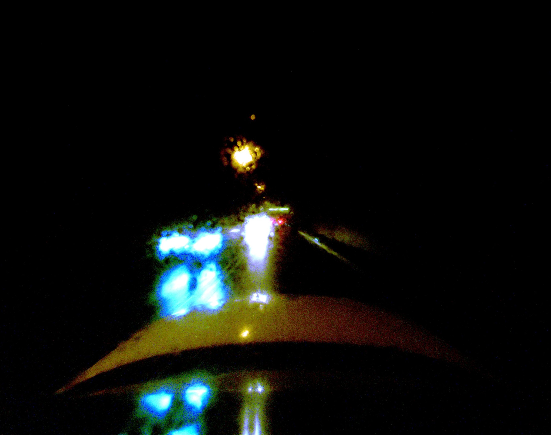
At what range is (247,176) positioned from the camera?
17414 mm

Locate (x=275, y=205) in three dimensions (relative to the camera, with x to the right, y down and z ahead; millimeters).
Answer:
(-1394, -4125, 77059)

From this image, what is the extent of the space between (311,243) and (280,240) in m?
65.2

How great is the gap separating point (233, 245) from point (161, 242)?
4575 mm

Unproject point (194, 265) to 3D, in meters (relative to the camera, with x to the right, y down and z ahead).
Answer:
(-3.91, 2.24, 9.49)

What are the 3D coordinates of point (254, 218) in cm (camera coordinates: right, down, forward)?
(-433, 43, 3538)

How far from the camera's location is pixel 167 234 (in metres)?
12.3

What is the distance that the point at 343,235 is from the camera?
1116 cm

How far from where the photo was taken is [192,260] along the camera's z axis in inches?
374

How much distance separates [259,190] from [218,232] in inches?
587

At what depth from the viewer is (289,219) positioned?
77141 mm

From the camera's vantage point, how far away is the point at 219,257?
9.80 meters

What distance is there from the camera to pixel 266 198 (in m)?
76.7

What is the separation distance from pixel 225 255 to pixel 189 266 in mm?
1638

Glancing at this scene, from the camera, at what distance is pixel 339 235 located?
40.1 feet

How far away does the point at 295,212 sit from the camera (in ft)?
253
